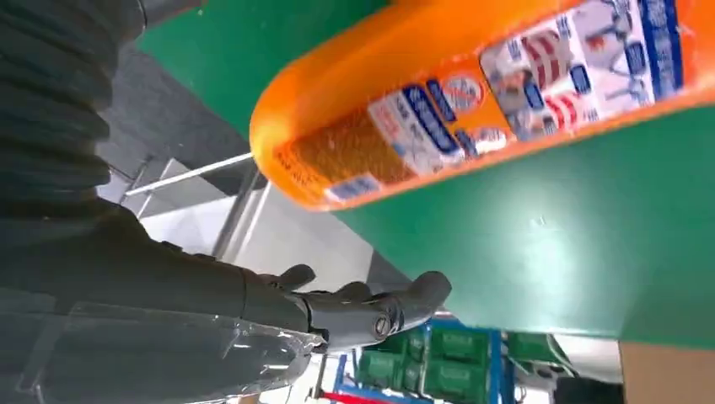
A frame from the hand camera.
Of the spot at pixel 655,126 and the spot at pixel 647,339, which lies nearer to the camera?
the spot at pixel 655,126
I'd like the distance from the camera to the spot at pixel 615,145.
about 19.9 centimeters
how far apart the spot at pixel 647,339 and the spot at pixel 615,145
about 39.0 centimeters
